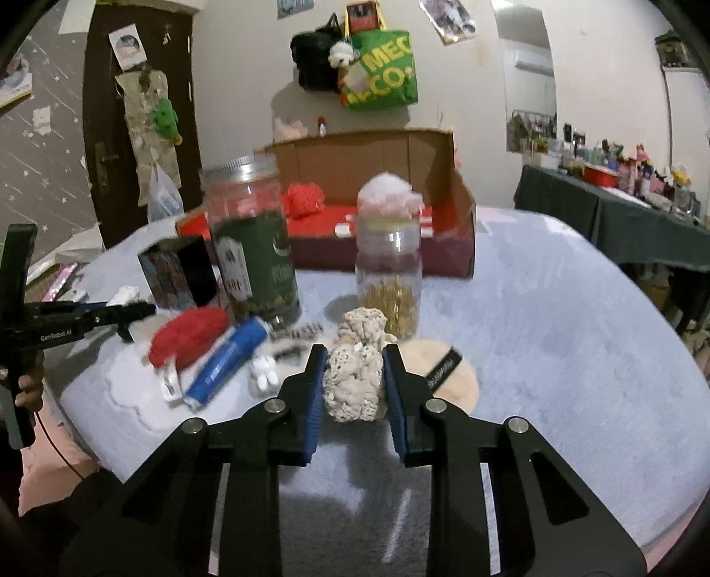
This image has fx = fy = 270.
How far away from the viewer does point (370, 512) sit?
3.3 inches.
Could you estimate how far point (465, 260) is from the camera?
9.1 inches.
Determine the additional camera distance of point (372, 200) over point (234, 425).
11.8 inches.
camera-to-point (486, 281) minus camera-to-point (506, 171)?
-34.2 inches.
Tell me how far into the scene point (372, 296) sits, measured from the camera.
6.7 inches.
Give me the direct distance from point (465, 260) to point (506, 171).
47.7 inches.
